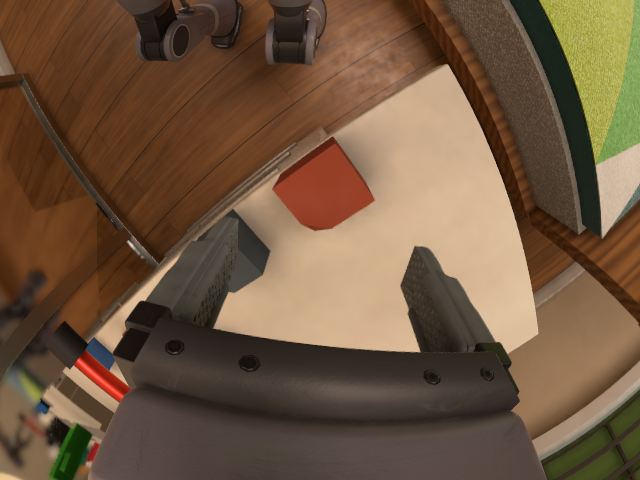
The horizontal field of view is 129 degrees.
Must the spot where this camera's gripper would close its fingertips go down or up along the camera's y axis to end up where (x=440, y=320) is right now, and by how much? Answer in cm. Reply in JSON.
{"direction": "down", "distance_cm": 2.6}

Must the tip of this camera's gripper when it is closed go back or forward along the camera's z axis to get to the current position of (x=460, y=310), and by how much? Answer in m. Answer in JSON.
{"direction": "back", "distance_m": 0.052}

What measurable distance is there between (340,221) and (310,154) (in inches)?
2.49

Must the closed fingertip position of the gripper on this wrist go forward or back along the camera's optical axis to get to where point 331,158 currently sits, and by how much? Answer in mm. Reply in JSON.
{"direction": "forward", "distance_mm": 52}

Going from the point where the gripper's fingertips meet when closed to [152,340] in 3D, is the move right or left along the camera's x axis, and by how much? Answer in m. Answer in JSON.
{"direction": "left", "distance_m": 0.041}

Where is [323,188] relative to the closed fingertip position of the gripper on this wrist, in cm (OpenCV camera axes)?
(0.0, -4.7, 6.2)

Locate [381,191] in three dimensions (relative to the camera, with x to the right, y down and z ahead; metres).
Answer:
(0.059, -0.047, 0.268)

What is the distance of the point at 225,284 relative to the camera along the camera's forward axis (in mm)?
130

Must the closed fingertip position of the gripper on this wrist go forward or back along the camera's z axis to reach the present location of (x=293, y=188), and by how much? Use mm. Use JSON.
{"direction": "forward", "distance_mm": 63}

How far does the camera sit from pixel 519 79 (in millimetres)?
539

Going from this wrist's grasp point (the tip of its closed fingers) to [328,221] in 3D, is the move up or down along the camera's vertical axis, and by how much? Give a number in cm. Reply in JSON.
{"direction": "up", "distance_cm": 2.3}

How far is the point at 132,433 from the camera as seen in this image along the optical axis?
34 mm

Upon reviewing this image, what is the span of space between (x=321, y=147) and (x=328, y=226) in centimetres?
6.6

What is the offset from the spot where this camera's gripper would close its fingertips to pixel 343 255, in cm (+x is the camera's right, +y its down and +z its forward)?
(2.2, 0.8, 14.7)

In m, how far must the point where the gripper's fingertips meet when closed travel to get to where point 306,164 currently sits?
0.085

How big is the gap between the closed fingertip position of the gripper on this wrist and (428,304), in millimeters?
61

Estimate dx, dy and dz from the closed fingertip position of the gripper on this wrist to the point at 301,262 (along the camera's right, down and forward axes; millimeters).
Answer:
(-22, 16, 152)

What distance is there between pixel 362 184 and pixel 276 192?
6.7 cm

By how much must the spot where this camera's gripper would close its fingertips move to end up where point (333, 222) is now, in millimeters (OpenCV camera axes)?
(8, -22, 75)

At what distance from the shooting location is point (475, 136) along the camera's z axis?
238 mm
